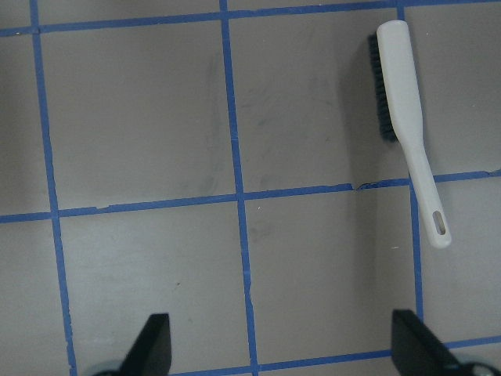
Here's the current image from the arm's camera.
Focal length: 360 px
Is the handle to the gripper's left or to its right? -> right
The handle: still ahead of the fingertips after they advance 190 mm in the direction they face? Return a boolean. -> true
